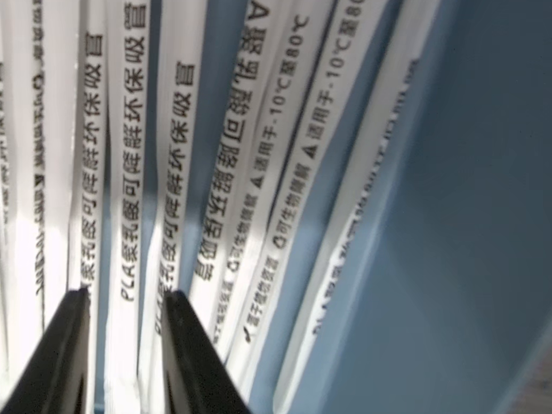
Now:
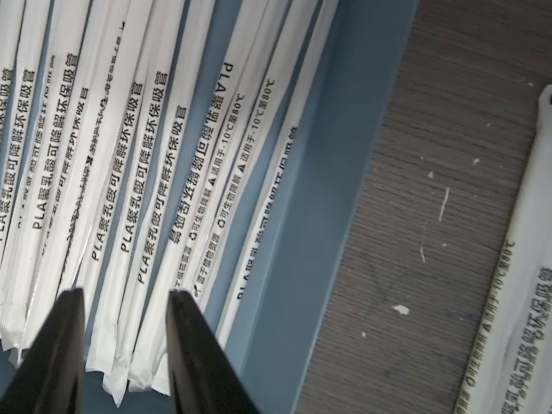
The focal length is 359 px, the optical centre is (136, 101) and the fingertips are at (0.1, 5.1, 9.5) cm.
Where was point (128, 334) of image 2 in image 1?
[154, 395]
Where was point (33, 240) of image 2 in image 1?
out of view
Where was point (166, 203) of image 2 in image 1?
[182, 227]
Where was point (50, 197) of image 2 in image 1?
out of view
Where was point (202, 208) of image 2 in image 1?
[244, 225]
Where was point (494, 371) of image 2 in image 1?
out of view
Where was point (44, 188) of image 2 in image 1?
out of view
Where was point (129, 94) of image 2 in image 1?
[81, 58]
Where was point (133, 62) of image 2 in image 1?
out of view
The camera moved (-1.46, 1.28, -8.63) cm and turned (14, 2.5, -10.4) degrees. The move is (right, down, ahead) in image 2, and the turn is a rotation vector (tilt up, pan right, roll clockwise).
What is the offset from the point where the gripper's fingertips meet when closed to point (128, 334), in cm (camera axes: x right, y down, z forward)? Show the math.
Match in image 1: (154, 395)
Lens distortion: small
With the camera's turn undone = (154, 395) rotated by (-14, -2.5, 10.4) degrees = (63, 580)
Shift in y = 580 − 334 = 246 px
Pixels from centre = 580 − 101 = 479 px
Depth = (focal length × move down − pixels from centre × move ahead) ÷ shift = (359 × 1.28 − 479 × (-8.63)) ÷ 246 = (459.52 − (-4133.77)) ÷ 246 = 4593.29 ÷ 246 = 18.7 cm
Right of the camera ≈ -0.4 cm
Down from the camera ≈ 11.4 cm
Offset = (right, down, depth) − fingertips = (-0.4, 11.4, 18.7) − (0.1, 5.1, 9.5) = (-0.5, 6.3, 9.2) cm
Between the fingers? no
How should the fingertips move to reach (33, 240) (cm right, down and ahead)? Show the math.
Match in image 1: out of view, so can't triangulate
Estimated depth ≈ 19.1 cm
Right of the camera ≈ -5.5 cm
Down from the camera ≈ 6.9 cm
Offset = (right, down, depth) − fingertips = (-5.5, 6.9, 19.1) − (0.1, 5.1, 9.5) = (-5.6, 1.8, 9.6) cm
Between the fingers? no
